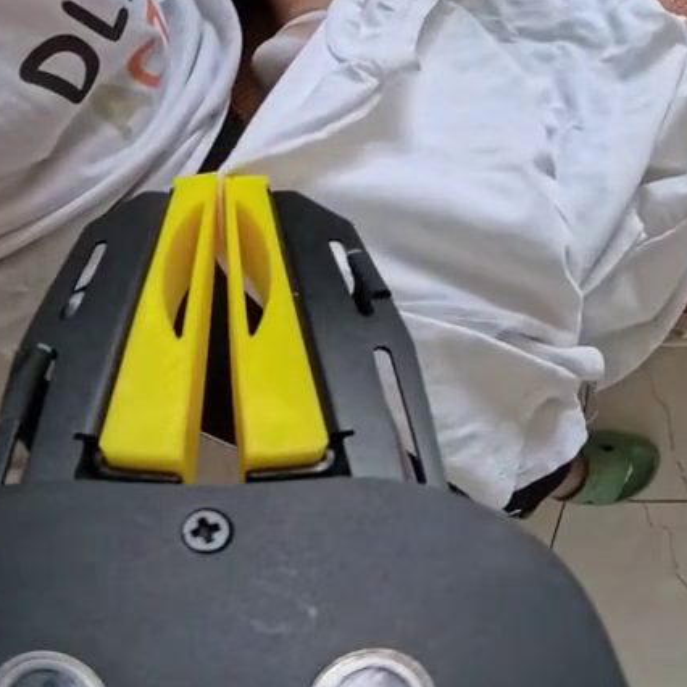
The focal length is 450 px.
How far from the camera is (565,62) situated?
398mm

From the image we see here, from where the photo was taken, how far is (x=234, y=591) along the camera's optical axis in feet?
0.17

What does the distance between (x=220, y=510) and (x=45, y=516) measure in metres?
0.02

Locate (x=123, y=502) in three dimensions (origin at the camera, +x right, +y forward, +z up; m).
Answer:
(-0.026, 0.054, -0.022)

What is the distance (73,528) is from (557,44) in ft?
1.86

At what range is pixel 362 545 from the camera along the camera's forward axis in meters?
0.06

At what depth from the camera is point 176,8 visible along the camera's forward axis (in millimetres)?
372

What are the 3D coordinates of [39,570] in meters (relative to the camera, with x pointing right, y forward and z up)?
(-0.034, 0.046, -0.031)

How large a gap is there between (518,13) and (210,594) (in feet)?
1.92

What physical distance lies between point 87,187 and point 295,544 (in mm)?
391

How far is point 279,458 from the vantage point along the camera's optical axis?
2.77 inches

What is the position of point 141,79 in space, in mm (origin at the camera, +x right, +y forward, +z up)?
(-188, 345, 242)

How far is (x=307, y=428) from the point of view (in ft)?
0.24

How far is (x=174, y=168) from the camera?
0.39 meters

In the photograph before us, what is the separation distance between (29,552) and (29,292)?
1.387ft

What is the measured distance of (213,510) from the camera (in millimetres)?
57

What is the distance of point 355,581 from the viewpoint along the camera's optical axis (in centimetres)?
5.5
